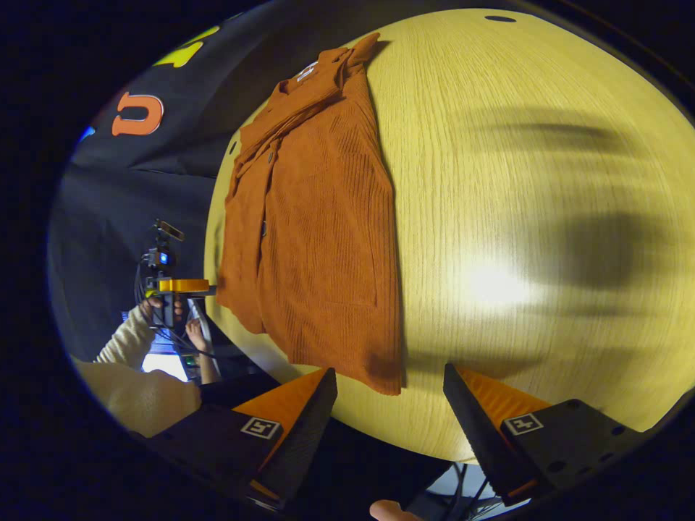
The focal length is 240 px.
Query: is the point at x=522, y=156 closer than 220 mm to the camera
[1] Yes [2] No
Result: 1
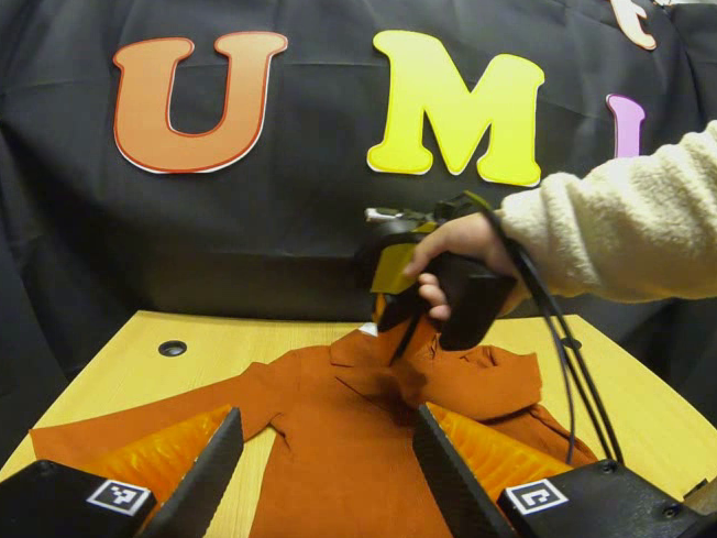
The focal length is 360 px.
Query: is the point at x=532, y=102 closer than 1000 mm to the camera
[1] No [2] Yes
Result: 2
